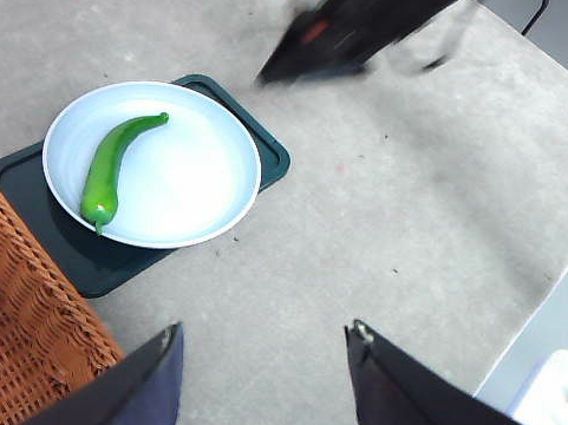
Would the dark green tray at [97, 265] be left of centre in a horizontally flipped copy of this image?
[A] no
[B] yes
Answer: A
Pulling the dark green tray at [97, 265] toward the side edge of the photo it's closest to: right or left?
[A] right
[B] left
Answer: B
